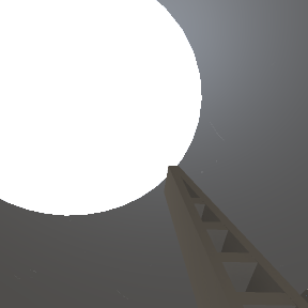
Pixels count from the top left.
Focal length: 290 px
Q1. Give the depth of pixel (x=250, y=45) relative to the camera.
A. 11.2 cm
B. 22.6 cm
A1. B

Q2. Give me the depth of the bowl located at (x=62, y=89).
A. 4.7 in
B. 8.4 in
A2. B

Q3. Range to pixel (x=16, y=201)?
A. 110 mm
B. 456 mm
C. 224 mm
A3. C

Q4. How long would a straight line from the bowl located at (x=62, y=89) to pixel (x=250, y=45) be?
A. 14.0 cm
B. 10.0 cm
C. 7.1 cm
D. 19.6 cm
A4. A

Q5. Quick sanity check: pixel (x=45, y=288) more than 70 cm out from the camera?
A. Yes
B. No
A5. B

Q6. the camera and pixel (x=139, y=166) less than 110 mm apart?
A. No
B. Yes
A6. A

